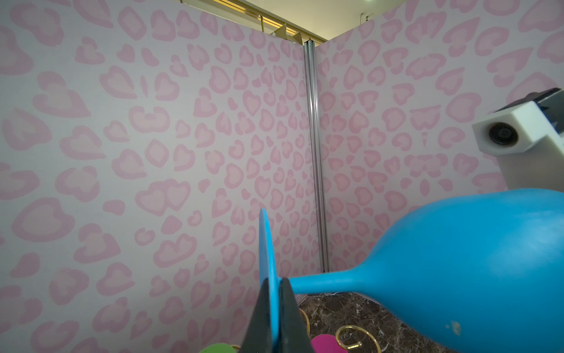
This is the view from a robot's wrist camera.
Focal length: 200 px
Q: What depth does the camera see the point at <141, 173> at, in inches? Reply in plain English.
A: I'd say 17.6 inches.
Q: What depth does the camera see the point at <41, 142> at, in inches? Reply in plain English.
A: I'd say 13.5 inches.
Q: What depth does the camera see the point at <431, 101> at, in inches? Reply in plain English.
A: I'd say 23.0 inches.
